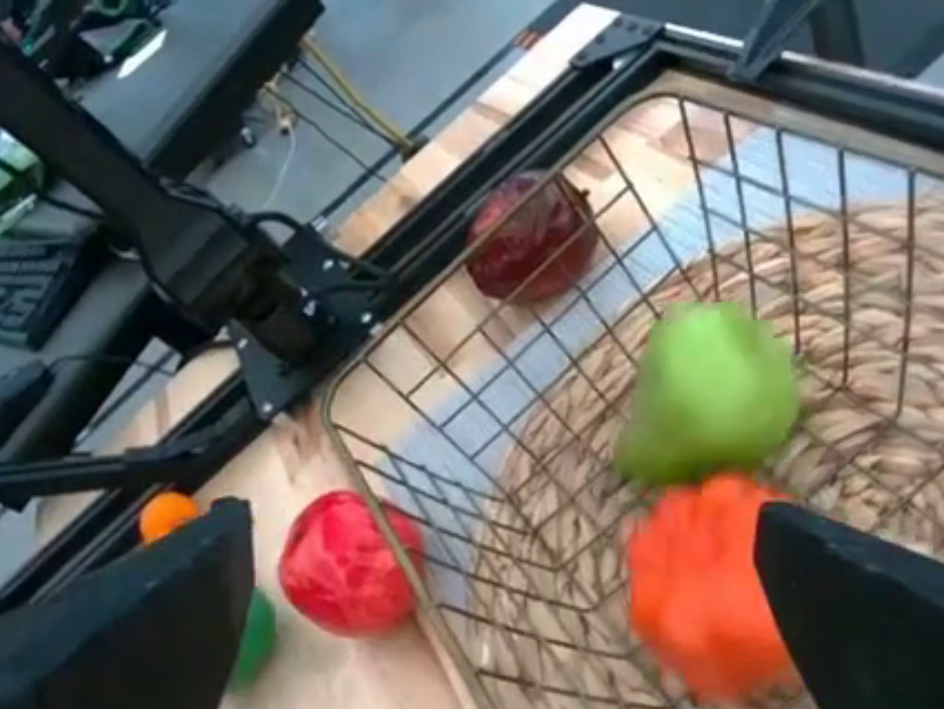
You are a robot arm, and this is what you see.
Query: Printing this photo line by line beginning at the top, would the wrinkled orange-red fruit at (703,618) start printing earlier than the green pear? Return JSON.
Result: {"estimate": "no"}
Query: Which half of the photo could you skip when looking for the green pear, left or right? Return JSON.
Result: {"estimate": "left"}
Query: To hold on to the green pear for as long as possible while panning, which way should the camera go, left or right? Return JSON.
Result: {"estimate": "right"}
